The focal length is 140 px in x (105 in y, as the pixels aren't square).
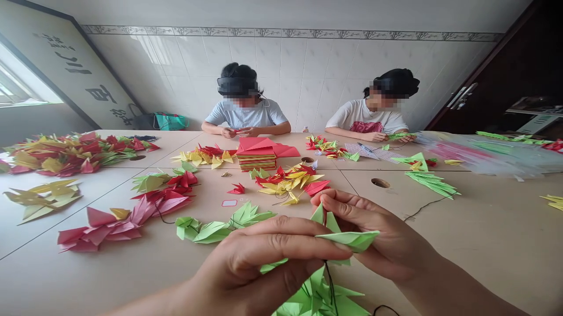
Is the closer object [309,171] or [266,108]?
[309,171]

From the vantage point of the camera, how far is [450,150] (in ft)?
2.158

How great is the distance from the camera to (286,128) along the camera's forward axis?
0.904m

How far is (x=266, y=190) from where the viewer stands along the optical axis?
0.393m

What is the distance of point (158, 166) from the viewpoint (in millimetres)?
561

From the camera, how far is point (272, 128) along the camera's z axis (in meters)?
0.833

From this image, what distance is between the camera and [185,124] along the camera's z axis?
1.898 meters

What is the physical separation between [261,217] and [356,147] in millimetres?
679

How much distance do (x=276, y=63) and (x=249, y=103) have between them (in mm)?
1158

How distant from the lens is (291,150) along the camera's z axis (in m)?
0.675

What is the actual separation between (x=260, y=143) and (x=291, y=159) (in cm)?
16.7

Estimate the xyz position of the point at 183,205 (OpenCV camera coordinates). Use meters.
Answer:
(-0.238, 0.157, 0.352)

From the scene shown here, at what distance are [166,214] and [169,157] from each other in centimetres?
39.5

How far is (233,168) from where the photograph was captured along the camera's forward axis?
0.520m

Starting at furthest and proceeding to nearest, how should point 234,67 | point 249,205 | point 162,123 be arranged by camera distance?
point 162,123, point 234,67, point 249,205

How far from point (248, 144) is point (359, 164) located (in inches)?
17.93

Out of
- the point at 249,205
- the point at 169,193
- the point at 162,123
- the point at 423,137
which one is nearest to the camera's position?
the point at 249,205

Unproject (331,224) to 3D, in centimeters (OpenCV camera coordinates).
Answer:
(5.0, 7.9, 12.6)

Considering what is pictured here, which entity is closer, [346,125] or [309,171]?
[309,171]

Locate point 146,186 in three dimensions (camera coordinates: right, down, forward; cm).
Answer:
(-36.5, 10.4, 38.6)

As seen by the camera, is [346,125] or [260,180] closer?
[260,180]

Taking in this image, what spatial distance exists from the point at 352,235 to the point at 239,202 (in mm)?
338

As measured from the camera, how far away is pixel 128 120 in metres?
1.752
